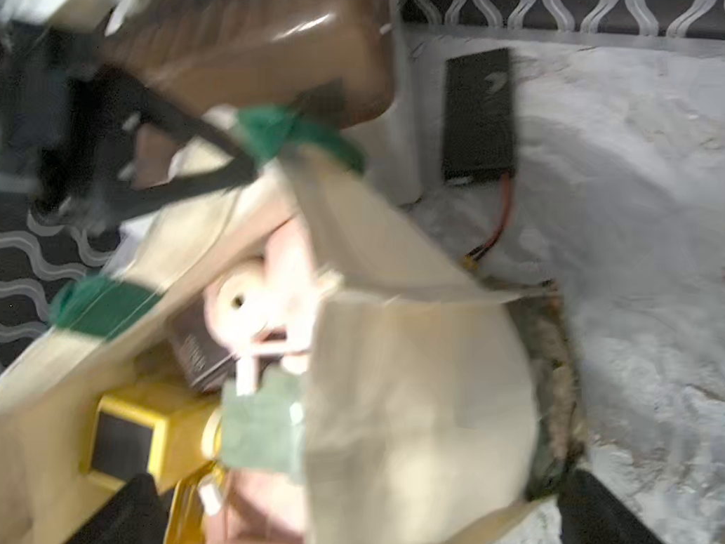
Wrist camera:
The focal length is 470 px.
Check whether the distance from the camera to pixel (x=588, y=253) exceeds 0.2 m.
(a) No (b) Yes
b
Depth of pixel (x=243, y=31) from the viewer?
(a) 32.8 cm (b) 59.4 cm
a
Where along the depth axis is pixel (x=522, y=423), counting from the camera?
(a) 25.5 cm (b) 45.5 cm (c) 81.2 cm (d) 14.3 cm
a
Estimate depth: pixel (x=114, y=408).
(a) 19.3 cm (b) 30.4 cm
b
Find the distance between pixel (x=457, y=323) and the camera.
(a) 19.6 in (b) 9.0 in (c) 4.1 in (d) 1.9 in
b
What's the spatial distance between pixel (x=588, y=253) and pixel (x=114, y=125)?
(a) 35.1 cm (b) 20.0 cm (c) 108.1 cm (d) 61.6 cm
a
